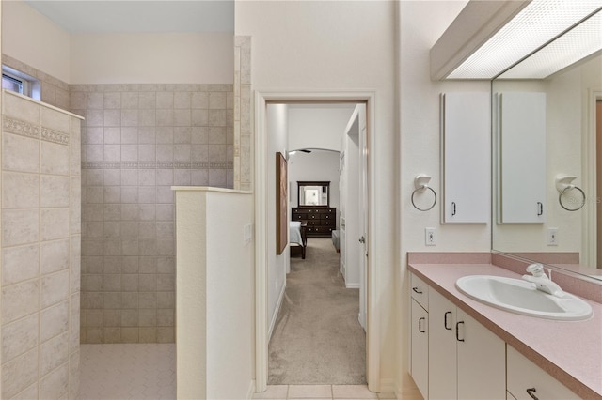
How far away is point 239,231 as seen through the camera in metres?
1.61

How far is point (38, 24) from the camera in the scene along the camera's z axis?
2.39m

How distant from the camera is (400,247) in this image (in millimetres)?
1891

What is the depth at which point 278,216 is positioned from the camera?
11.1ft

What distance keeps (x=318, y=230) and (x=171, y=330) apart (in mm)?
7082

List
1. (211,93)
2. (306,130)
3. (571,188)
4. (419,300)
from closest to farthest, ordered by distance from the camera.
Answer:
(571,188)
(419,300)
(211,93)
(306,130)

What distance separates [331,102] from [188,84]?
152 centimetres

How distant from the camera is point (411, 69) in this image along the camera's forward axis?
189 cm

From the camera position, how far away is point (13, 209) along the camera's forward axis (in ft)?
3.78

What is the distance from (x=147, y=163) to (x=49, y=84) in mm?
1093

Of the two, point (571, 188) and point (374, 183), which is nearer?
point (571, 188)

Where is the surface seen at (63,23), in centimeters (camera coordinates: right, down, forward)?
(-222, -166, 251)

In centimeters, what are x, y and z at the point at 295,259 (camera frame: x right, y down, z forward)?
(-12, 135, 609)

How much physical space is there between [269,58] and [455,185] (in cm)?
160

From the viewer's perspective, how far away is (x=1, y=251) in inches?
43.8

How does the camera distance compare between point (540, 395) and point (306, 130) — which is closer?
point (540, 395)

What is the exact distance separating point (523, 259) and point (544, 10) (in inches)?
50.6

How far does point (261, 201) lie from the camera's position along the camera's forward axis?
1976 millimetres

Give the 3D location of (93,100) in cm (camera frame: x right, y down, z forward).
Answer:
(-204, -98, 264)

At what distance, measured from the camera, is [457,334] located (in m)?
1.26

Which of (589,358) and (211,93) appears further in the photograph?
(211,93)

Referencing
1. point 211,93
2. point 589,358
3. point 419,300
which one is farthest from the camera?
point 211,93

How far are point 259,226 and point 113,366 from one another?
183 centimetres
